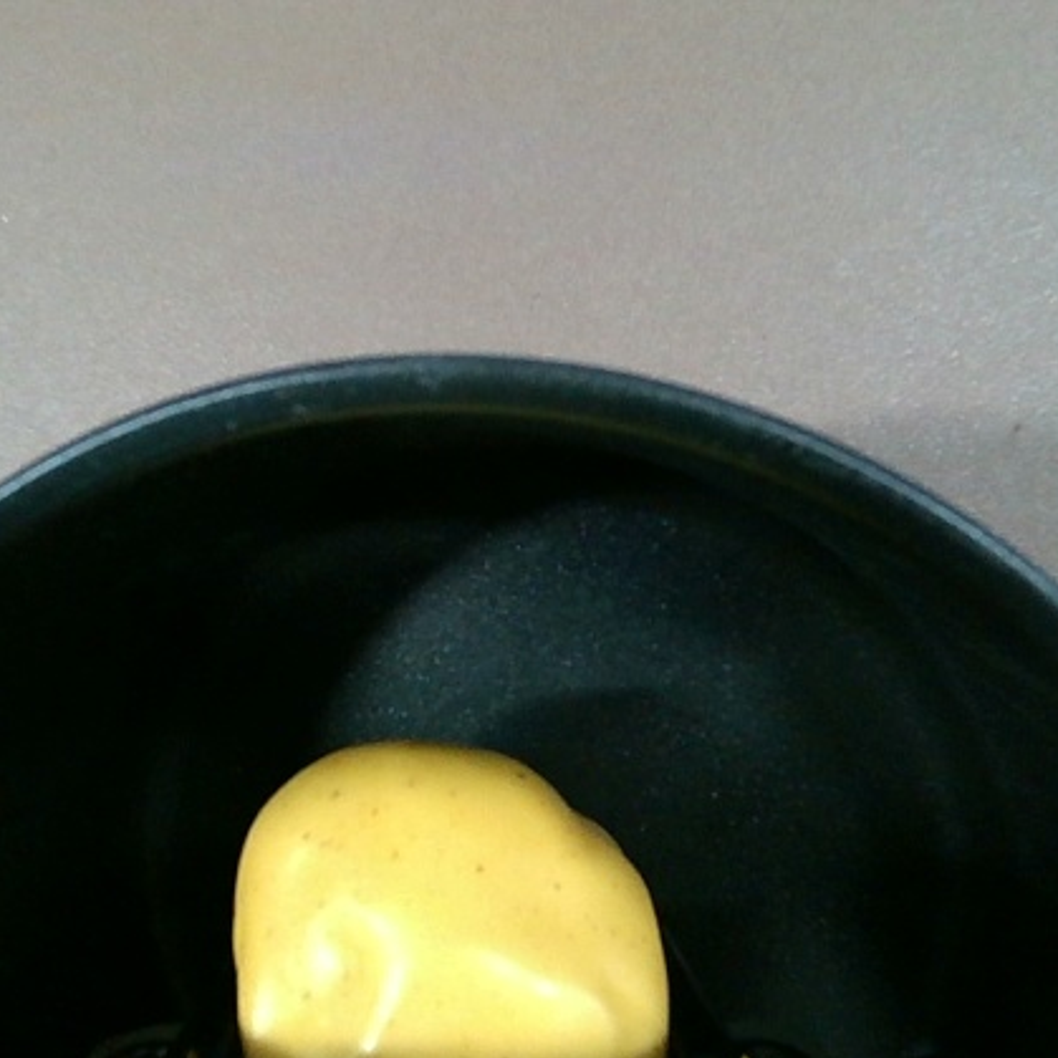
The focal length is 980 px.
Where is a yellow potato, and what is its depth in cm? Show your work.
Location: (448, 970)
Edge pixels: (236, 977), (667, 977)
Size in the image = 667 − 236 = 431 px
Physical size ≈ 5.1 cm
Distance from the camera = focal length × physical size ÷ size in the image = 980 × 5.1 ÷ 431 = 11.6 cm
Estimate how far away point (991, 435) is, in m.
0.157
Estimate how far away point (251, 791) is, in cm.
17.1
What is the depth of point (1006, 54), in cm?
15.0
